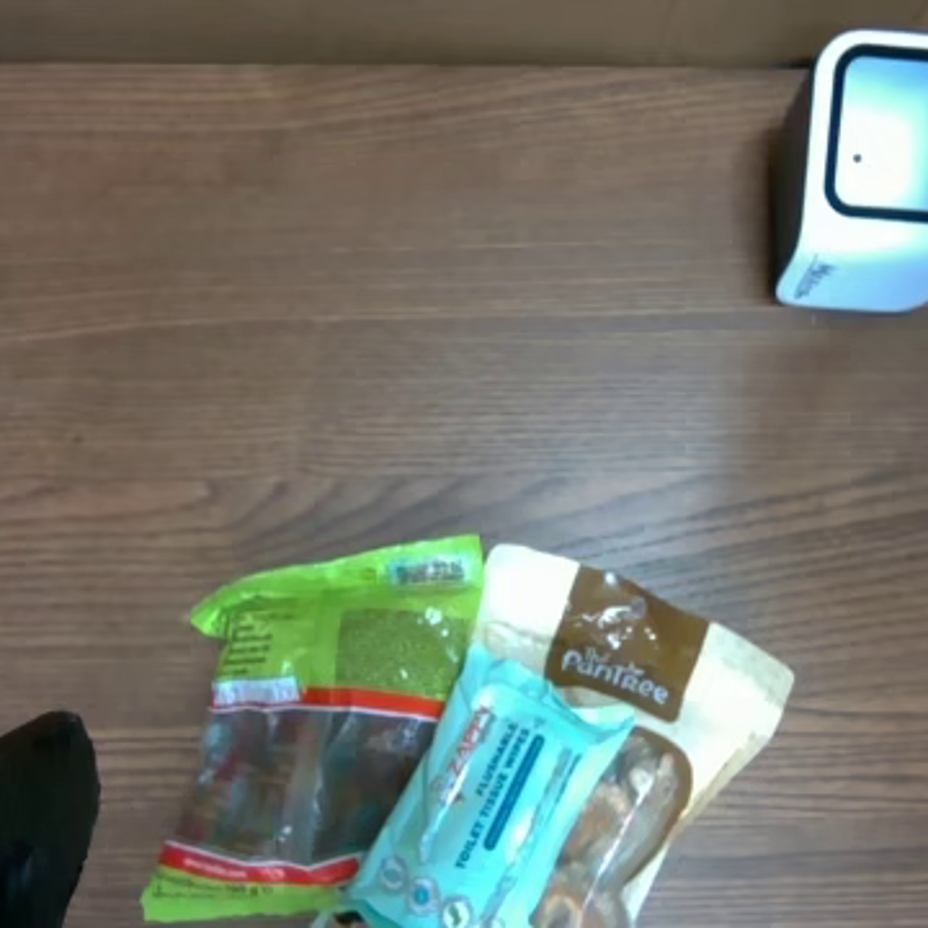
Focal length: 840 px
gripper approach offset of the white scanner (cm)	37.7
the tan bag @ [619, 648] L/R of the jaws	right
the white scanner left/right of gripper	right
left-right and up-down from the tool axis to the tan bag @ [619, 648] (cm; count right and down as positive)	(4.6, 18.7)
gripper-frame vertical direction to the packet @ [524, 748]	down
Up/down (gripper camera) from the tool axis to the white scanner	up
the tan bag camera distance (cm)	40.9
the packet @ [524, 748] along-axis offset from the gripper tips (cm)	19.7
